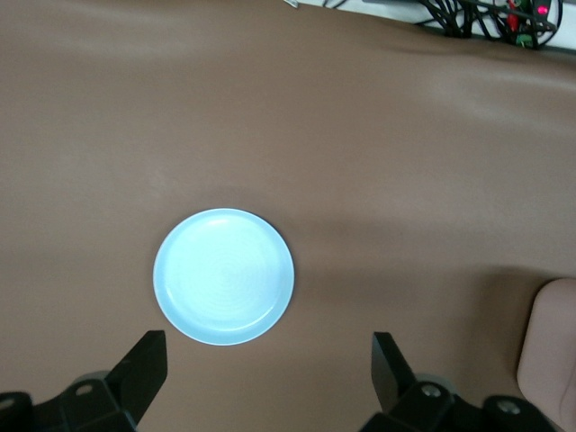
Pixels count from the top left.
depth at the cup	Cup not found.
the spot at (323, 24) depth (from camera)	48.5 centimeters.
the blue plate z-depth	48.1 centimeters.
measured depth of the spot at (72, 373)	47.1 centimeters.
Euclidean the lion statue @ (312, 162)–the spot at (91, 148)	No lion statue in view.
